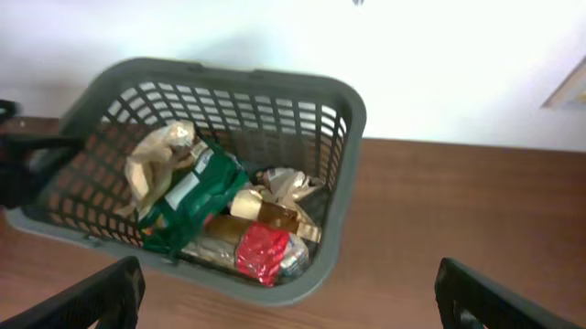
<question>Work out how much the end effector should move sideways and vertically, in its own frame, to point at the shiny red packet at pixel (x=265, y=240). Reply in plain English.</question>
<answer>It's 41 millimeters left and 238 millimeters down in the gripper's frame.</answer>
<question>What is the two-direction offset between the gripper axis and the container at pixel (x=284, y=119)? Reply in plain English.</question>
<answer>The in-plane displacement from the gripper axis to the container at pixel (x=284, y=119) amounts to 13 millimeters left and 68 millimeters down.</answer>
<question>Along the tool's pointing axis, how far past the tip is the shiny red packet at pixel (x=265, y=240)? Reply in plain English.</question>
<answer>About 308 millimeters, forward only.</answer>
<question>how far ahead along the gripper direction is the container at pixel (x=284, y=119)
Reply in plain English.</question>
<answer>412 millimeters ahead.</answer>
